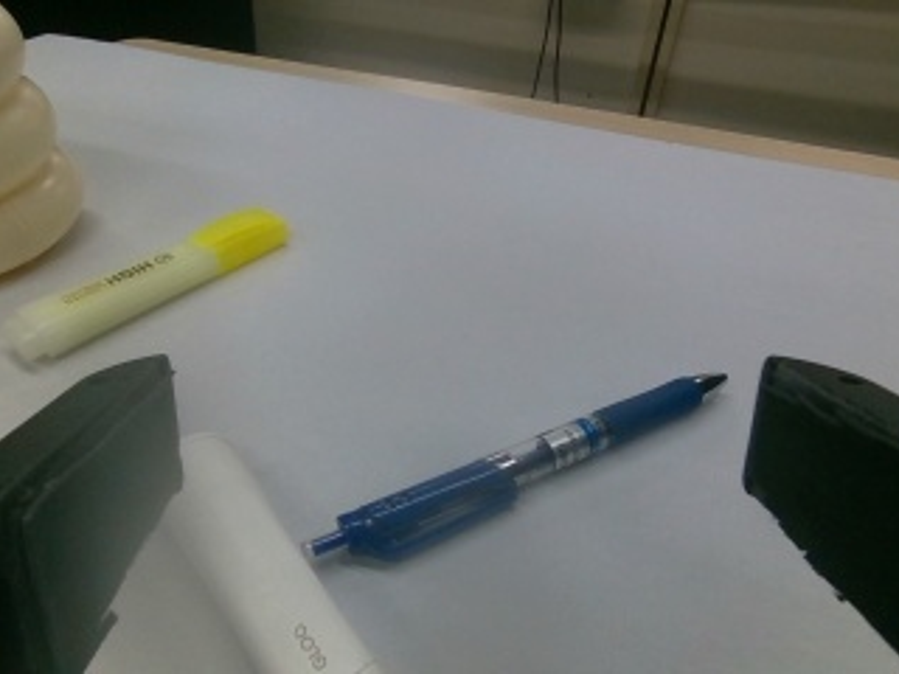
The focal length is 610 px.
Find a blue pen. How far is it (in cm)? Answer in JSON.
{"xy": [408, 520], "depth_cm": 16.2}
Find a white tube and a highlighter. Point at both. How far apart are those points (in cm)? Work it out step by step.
White tube: at (268, 593), depth ≈ 14.0 cm
Highlighter: at (85, 310), depth ≈ 22.7 cm
Offset in the image plane ≈ 11.2 cm
Depth offset = 22.7 − 14.0 = 8.7 cm
Straight-line distance = √(offset in the image plane² + depth offset²) = √(11.2² + 8.7²) = 14.2 cm
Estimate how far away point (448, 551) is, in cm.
16.2
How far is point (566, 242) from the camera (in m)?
0.288
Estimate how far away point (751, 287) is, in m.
0.259
